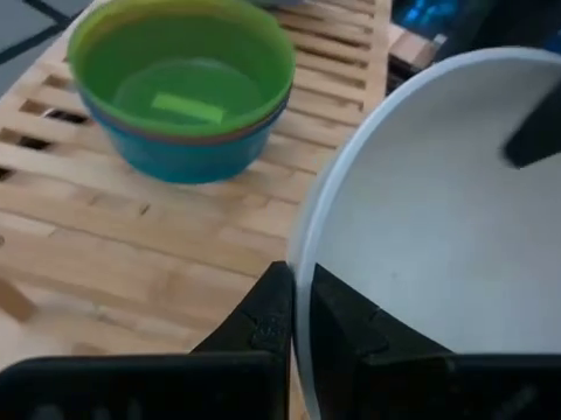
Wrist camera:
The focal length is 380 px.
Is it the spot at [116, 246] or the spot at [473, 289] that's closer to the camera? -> spot at [473, 289]
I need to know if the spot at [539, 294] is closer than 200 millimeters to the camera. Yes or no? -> yes
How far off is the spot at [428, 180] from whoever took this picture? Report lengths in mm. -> 140
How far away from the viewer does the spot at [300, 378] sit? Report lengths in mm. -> 89
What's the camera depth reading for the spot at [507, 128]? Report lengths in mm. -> 137
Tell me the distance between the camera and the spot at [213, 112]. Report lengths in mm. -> 236
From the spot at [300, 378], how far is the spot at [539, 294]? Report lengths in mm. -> 117
